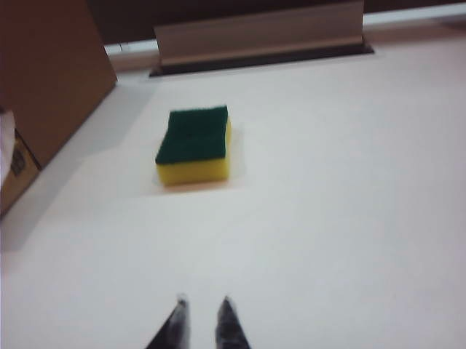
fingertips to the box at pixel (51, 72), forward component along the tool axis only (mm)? Close to 345 millimetres.
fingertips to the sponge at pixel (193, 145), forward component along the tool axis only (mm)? Close to 238 millimetres.
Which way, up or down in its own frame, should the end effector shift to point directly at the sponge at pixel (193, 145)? Go down.
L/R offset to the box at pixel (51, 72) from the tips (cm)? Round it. Just about 23 centimetres left.
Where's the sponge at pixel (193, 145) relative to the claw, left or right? Should be left.
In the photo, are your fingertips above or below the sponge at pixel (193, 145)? In the photo, the fingertips are below the sponge at pixel (193, 145).
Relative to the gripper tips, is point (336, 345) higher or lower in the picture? Point (336, 345) is lower in the picture.
